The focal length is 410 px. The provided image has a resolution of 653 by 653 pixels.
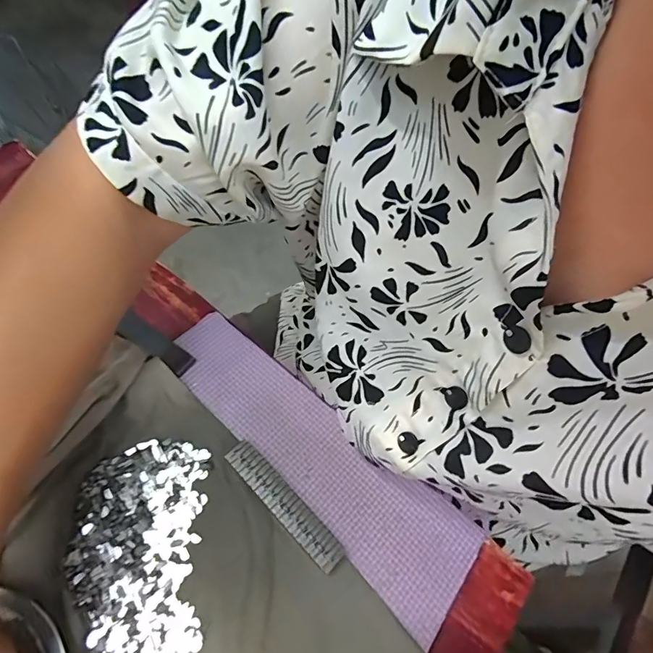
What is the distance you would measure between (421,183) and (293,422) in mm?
198

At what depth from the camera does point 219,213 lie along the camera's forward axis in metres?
0.232

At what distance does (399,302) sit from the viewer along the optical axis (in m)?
0.212

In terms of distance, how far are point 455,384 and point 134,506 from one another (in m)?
0.212

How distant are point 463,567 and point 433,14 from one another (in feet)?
1.000

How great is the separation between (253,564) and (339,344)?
0.484 ft

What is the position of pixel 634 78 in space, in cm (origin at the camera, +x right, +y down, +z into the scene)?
(9.4, -7.5, 12.5)

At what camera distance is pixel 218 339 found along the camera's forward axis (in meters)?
0.334

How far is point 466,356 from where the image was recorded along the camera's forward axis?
200 mm

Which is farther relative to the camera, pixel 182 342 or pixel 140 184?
pixel 182 342

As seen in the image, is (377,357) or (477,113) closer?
(477,113)

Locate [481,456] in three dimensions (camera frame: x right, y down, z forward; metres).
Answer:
(0.078, 0.065, 0.205)

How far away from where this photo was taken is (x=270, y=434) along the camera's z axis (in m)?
0.303

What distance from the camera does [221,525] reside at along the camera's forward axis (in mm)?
266

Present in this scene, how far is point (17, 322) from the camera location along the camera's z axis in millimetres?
179

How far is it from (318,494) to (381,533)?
50mm

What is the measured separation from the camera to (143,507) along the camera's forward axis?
26.2cm

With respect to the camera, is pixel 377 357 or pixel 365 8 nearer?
pixel 365 8

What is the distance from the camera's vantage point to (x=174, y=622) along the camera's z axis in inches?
9.38

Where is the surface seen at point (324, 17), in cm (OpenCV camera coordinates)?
(-0.1, -12.3, 16.4)

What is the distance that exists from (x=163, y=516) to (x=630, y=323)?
0.272 meters

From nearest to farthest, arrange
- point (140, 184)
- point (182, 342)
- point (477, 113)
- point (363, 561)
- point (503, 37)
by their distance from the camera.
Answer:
point (503, 37) → point (477, 113) → point (140, 184) → point (363, 561) → point (182, 342)

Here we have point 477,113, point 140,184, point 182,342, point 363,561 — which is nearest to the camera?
point 477,113
